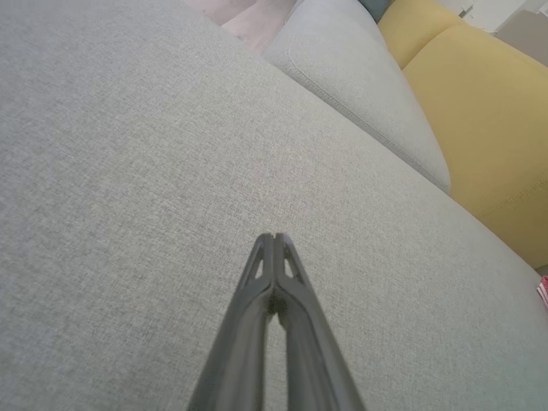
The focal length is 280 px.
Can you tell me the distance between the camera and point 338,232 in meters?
0.231

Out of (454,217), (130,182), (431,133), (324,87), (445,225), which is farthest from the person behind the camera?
(431,133)

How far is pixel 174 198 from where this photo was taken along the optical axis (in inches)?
6.68

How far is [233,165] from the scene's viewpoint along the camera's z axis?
0.692 ft

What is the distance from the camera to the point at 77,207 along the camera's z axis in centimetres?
13.9

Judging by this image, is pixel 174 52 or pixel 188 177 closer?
pixel 188 177

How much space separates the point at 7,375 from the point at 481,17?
2385 mm

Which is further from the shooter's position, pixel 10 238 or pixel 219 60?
pixel 219 60

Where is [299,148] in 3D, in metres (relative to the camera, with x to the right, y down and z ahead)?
(0.025, -0.055, 0.274)

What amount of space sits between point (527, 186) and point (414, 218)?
50.3 cm

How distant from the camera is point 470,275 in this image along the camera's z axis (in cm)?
31.1

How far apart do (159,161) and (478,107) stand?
99.9 centimetres

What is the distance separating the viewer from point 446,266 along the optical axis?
0.294 meters

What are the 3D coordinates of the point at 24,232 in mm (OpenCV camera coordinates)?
(-113, 12, 122)

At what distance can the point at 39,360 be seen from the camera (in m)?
0.104

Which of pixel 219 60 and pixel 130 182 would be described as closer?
pixel 130 182

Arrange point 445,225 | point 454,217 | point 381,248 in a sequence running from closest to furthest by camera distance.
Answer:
point 381,248 → point 445,225 → point 454,217

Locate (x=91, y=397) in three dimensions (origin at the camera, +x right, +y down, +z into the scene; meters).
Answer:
(-0.075, 0.079, 0.107)

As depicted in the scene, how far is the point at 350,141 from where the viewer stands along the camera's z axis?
35.9cm

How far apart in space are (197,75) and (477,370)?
1.190 feet

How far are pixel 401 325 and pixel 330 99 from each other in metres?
0.487

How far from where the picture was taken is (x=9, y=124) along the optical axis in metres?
0.144

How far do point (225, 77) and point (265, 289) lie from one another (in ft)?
0.858
